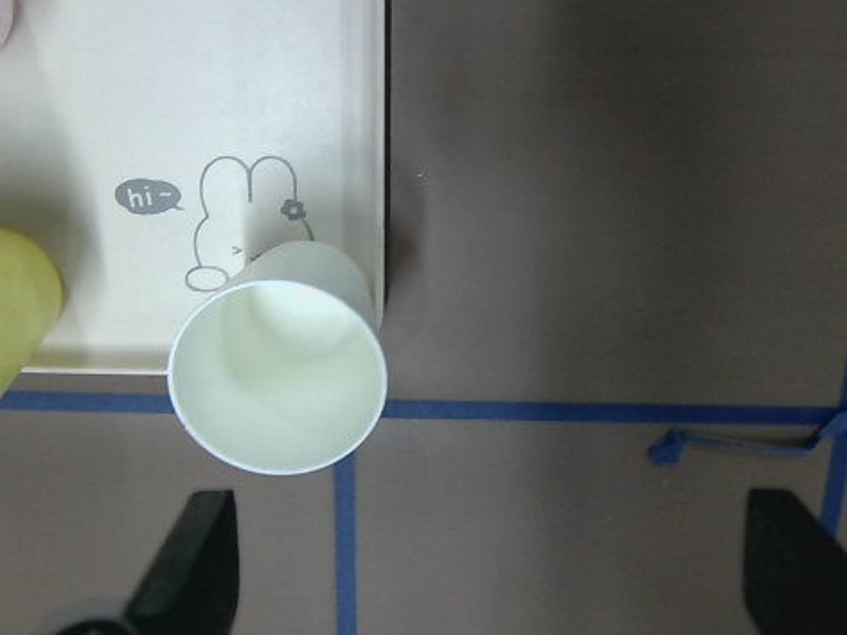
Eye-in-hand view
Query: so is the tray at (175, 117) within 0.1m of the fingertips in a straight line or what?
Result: no
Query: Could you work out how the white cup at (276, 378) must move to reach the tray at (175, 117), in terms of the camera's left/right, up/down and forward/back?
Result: left 0.042m, up 0.112m, back 0.003m
